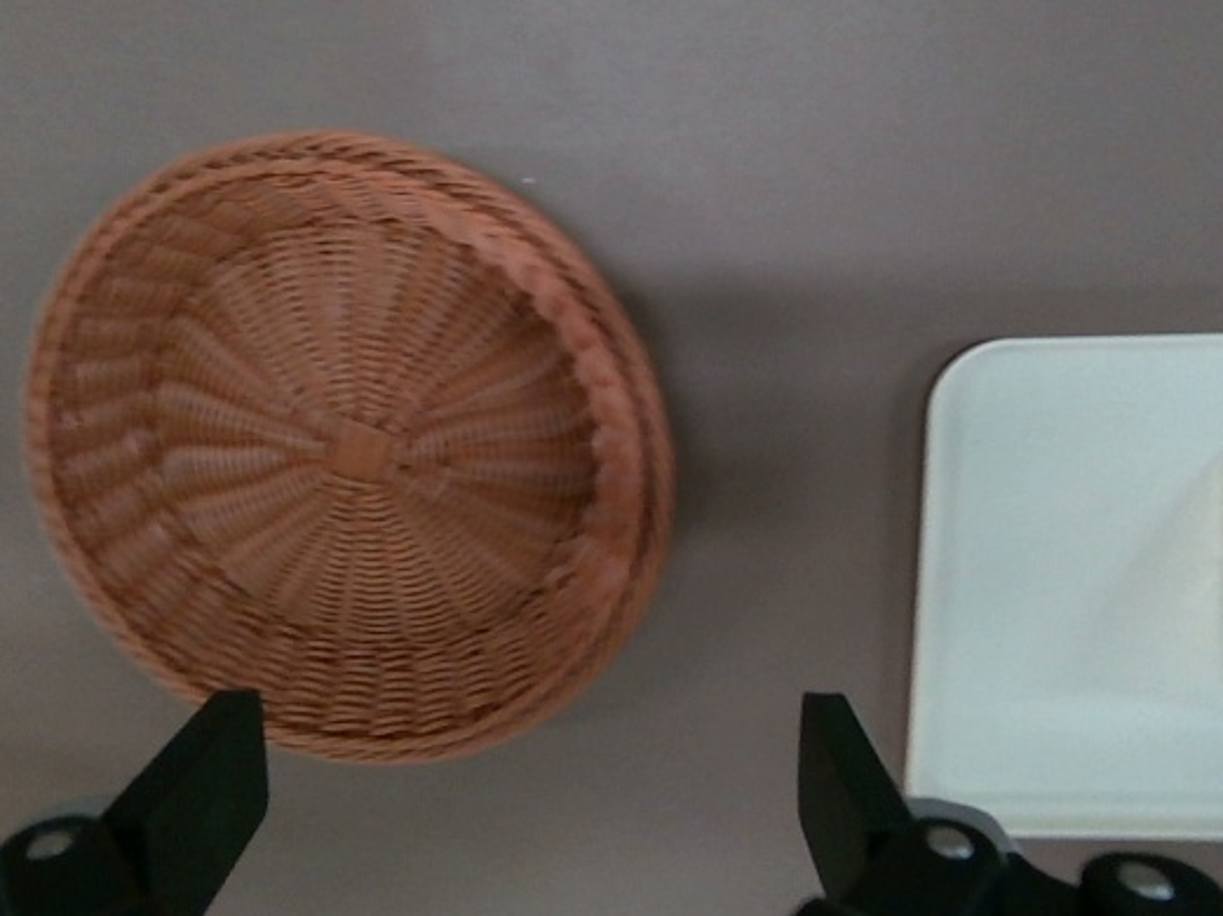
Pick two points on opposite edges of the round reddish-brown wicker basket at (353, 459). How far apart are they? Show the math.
True span ≈ 28.7 cm
Edges: (53, 295), (650, 594)
Span in the image = √((650 - 53)² + (594 - 295)²) = 668 px
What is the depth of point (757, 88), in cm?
39.7
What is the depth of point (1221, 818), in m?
0.47
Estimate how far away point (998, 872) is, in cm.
9.9
